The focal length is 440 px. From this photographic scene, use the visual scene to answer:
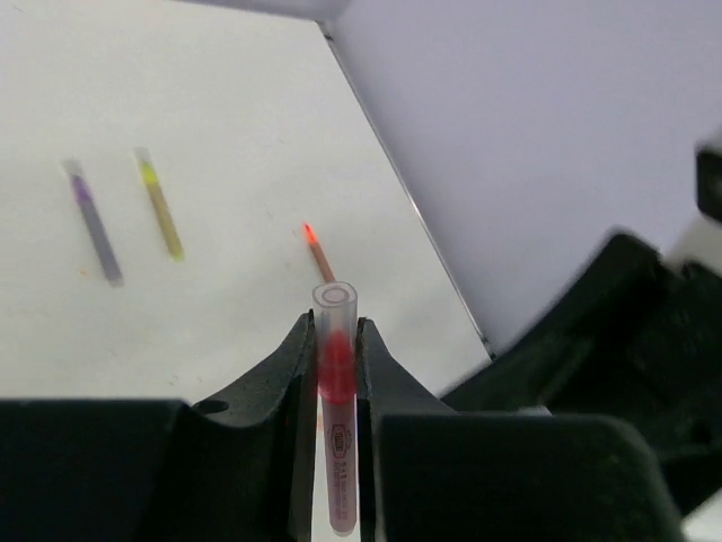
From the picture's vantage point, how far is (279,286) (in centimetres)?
50.7

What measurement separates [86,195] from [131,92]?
0.455ft

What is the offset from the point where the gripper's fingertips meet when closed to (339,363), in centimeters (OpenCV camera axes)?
(0.0, 0.9, -1.5)

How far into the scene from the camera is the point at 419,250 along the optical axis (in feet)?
2.362

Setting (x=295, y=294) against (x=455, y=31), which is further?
(x=455, y=31)

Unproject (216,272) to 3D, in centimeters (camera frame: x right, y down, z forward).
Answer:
(-14.9, -0.1, 46.0)

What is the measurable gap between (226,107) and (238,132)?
0.034 meters

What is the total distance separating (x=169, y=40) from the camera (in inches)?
20.42

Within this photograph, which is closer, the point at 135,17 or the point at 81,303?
the point at 81,303

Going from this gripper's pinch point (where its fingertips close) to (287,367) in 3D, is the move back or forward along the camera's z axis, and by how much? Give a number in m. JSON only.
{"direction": "back", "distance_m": 0.051}

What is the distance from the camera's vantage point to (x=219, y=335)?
0.438 meters

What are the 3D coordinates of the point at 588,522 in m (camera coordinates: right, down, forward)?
(0.016, 0.017, 0.031)

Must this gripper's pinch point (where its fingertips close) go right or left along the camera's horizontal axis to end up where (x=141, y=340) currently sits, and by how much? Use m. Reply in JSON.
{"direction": "left", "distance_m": 0.187}

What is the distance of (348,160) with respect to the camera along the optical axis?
0.672 meters

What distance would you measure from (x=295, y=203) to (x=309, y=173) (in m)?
0.063

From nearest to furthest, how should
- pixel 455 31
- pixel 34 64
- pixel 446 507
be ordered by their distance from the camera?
pixel 446 507
pixel 34 64
pixel 455 31

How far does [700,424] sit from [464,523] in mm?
175

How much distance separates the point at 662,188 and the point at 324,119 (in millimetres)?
480

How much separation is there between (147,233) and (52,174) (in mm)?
90

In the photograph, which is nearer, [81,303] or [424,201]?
[81,303]

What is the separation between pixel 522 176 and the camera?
0.683m

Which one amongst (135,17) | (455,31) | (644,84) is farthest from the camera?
(455,31)

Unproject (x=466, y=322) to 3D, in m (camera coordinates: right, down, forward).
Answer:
(0.180, 0.081, 0.744)

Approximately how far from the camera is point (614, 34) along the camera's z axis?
559 millimetres

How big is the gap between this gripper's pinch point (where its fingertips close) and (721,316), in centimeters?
14.9

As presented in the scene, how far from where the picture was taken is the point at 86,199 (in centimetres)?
39.5

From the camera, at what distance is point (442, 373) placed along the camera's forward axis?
655 mm
